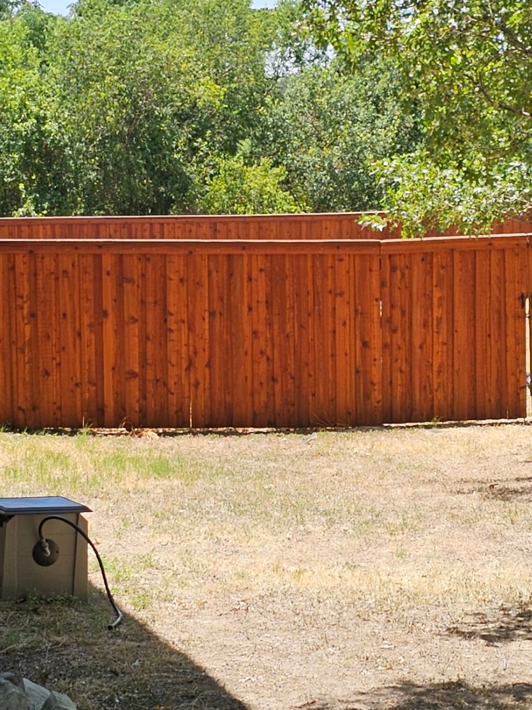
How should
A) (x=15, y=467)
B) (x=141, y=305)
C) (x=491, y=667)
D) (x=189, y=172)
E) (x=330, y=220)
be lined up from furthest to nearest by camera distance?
(x=189, y=172), (x=330, y=220), (x=141, y=305), (x=15, y=467), (x=491, y=667)

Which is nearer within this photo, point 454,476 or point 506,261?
point 454,476

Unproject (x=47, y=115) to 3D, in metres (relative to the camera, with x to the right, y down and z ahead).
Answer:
(-3.97, -4.35, 22.60)

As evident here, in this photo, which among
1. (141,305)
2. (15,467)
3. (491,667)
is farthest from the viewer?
(141,305)

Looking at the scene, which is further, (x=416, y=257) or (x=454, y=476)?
(x=416, y=257)

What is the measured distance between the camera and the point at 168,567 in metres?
6.80

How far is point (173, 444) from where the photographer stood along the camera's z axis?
1135 cm

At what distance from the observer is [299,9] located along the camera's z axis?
30.7 ft

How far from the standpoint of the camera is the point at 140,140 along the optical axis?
73.9 ft

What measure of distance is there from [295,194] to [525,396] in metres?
13.8

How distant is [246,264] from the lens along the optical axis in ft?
39.7

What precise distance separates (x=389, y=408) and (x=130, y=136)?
1169 centimetres

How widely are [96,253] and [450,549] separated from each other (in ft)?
18.8

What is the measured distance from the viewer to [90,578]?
6.60 metres

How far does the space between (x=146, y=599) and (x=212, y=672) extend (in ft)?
3.71

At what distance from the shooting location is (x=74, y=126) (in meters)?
22.2

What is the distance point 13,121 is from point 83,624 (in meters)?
18.5

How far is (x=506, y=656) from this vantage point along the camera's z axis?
5260mm

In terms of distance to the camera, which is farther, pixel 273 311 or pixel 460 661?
pixel 273 311

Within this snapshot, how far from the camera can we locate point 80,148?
2237 centimetres

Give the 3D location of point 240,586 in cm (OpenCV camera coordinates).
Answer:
(-13, 119, 643)

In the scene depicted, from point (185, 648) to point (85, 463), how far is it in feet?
15.1

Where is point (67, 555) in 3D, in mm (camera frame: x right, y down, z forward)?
(-945, 954, 5967)
